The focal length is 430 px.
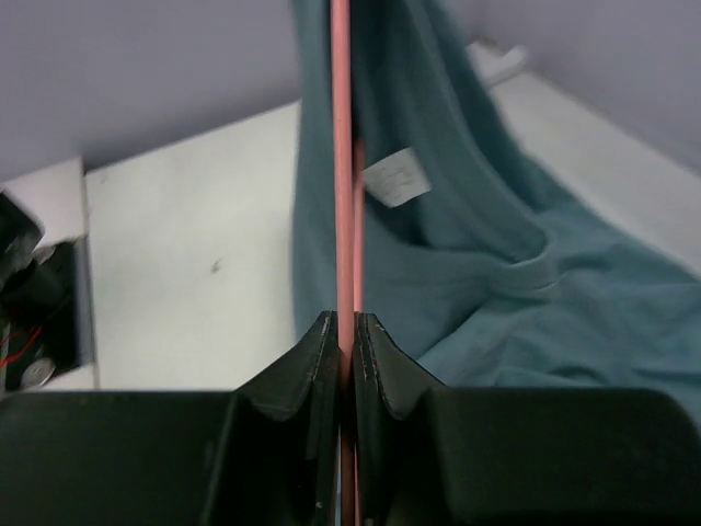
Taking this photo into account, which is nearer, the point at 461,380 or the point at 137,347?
the point at 461,380

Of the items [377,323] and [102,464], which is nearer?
[102,464]

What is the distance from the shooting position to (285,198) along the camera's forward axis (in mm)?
555

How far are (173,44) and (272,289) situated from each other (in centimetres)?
40.1

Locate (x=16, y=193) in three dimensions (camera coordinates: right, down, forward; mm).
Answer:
(-475, -98, 615)

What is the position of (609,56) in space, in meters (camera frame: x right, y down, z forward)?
(0.366, -0.285, 0.593)

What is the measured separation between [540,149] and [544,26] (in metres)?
0.255

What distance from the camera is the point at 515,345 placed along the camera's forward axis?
1.184 feet

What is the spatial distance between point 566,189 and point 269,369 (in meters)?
0.492

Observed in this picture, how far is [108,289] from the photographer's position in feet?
1.591

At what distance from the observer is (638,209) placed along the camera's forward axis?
18.99 inches

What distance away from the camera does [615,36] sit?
0.577 meters

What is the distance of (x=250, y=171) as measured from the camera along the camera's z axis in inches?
23.59

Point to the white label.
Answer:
(394, 176)

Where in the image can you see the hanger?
(342, 164)

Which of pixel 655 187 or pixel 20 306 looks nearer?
pixel 20 306

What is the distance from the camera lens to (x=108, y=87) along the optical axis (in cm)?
60.7

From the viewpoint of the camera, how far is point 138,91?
62.7 centimetres

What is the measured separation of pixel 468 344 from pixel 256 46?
0.552 m
